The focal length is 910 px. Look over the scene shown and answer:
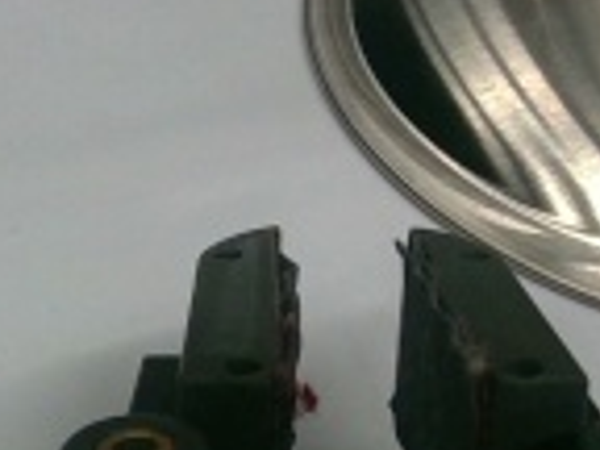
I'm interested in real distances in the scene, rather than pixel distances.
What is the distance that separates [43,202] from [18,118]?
0.021m

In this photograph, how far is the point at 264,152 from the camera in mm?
160

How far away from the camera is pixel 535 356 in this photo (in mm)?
77

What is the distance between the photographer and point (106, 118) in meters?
0.162

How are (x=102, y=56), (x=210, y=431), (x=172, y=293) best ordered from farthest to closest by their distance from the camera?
(x=102, y=56) → (x=172, y=293) → (x=210, y=431)

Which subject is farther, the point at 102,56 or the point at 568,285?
the point at 102,56

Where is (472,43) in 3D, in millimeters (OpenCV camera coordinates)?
(32, -33, 172)

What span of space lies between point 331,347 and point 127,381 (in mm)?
30

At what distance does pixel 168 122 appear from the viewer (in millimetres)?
163

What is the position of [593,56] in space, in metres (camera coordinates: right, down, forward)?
(0.054, -0.031, 0.171)

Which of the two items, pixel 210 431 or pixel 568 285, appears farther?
pixel 568 285

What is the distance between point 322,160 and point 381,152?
0.010 metres

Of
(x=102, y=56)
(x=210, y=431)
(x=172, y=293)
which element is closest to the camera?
(x=210, y=431)

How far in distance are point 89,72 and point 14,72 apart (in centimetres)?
1.4

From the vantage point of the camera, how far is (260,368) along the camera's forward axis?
76mm

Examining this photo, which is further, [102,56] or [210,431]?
[102,56]

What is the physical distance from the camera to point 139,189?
152 millimetres

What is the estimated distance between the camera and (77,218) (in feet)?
0.481

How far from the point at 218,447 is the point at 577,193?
9.7cm

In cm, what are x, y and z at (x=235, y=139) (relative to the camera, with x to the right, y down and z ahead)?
(-1.2, -1.5, 16.1)

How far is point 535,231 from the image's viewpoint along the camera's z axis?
5.85 inches

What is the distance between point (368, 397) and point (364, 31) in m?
0.076

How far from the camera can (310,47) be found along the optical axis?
17.8cm
